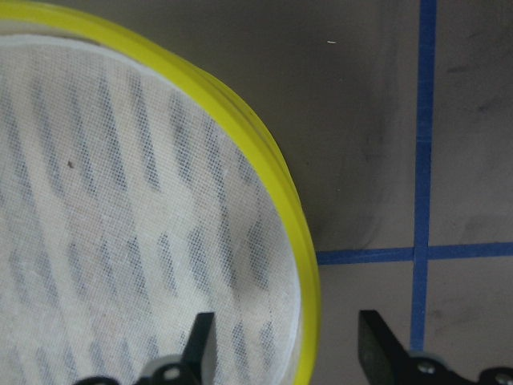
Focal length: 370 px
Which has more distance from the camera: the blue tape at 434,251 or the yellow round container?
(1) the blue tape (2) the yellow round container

1

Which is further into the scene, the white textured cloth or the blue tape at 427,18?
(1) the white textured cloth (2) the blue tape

2

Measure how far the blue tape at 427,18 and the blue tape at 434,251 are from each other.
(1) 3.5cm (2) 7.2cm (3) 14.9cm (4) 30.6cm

3

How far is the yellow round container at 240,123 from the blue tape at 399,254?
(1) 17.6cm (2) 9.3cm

1

